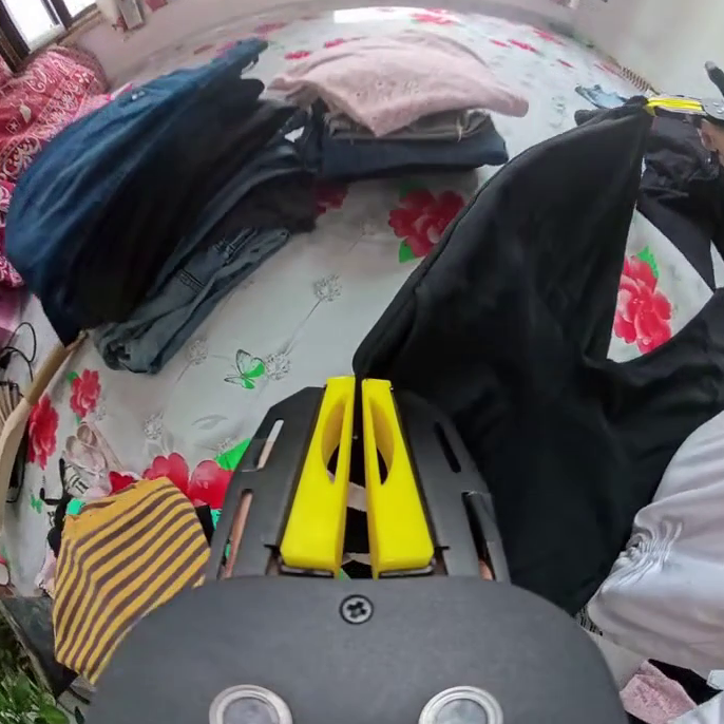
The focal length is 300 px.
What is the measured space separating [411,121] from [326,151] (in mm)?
110

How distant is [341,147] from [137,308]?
0.329 m

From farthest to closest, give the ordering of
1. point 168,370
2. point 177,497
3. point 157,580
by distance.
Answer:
point 168,370 > point 177,497 > point 157,580

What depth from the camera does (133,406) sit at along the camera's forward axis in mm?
335

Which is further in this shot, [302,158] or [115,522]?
[302,158]

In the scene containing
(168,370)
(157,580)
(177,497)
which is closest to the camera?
(157,580)

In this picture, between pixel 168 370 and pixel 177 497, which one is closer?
pixel 177 497

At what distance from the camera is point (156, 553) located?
19.5 cm

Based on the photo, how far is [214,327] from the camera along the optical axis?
0.360m

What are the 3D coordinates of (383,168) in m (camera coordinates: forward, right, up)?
(0.344, 0.028, 0.255)

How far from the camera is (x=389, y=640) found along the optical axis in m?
0.039

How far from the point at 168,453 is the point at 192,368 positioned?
0.375 ft

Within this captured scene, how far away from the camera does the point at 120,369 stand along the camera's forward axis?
0.347 meters

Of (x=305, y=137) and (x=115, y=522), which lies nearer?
(x=115, y=522)

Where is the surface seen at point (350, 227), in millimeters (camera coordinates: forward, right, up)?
(393, -16, 188)

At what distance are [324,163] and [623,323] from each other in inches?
19.45

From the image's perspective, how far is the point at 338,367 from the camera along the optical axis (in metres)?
0.345

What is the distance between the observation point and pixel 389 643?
38 millimetres

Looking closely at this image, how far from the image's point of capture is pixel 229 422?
1.085ft

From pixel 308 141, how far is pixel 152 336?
319 millimetres

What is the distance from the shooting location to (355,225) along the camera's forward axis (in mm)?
393

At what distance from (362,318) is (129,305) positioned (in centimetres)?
28.4

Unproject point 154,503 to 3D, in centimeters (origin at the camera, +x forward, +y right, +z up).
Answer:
(22.9, -20.6, -13.7)
